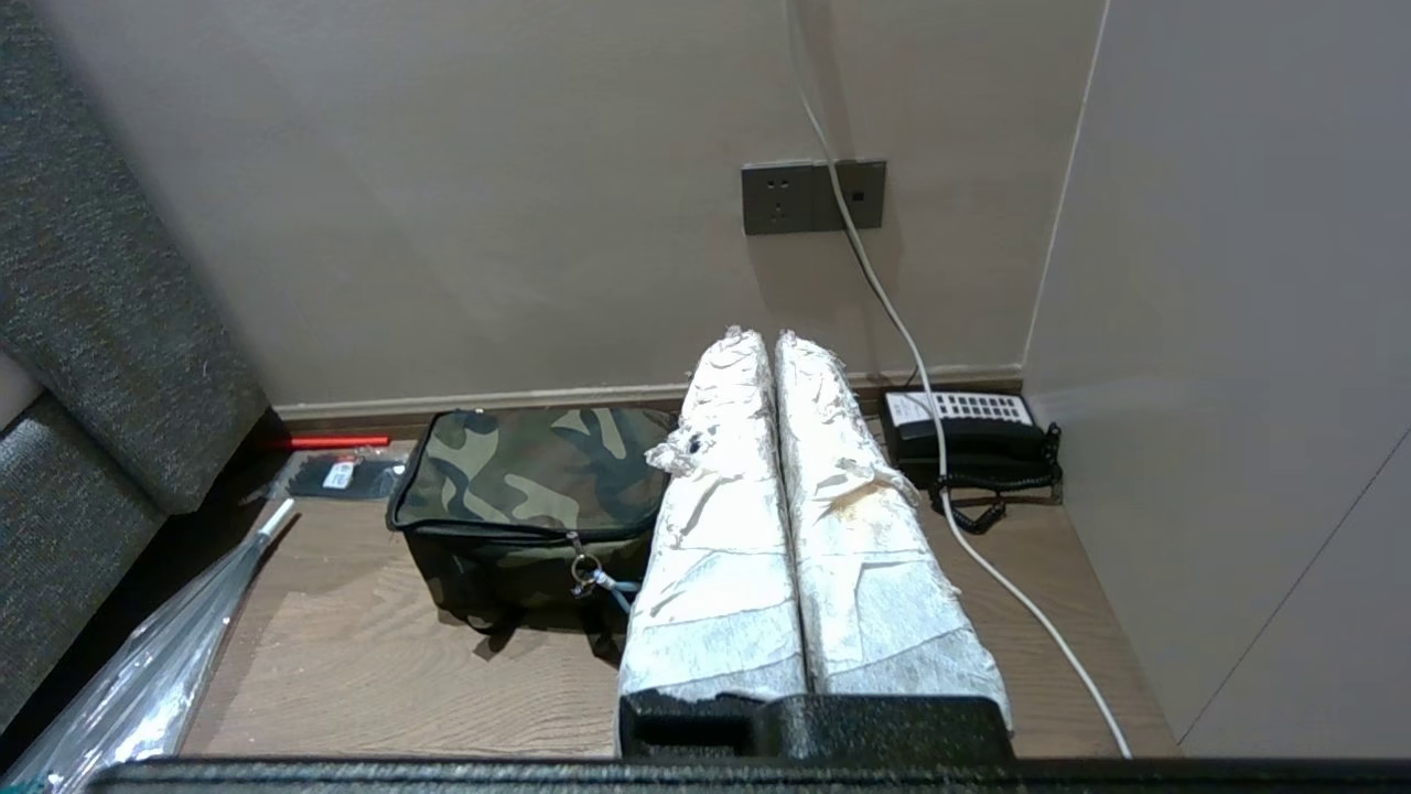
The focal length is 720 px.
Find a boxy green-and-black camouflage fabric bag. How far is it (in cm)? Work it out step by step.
Position in the image: (526, 500)
Opposite edges: (530, 409), (530, 608)
Span in pixels = 608 - 409 = 199 px
Real span ≈ 23.5 cm
Distance = focal length · real span / span in pixels = 720 · 23.5 / 199 = 85.0 cm
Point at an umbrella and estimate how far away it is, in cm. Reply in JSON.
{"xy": [125, 720], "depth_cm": 76.4}
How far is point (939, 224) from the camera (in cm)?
89.8
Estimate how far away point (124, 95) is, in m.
0.80
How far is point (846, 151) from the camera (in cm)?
83.8
